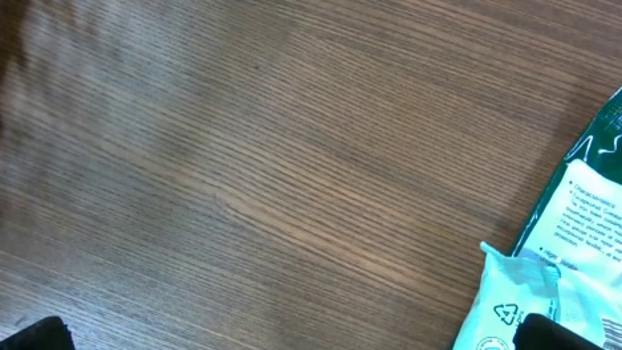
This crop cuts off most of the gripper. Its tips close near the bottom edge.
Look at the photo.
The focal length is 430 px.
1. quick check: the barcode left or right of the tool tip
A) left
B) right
B
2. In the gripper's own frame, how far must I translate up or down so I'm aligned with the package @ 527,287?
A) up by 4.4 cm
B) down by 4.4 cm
B
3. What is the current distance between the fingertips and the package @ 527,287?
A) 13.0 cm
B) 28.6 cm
A
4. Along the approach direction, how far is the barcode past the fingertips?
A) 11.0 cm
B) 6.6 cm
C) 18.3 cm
B
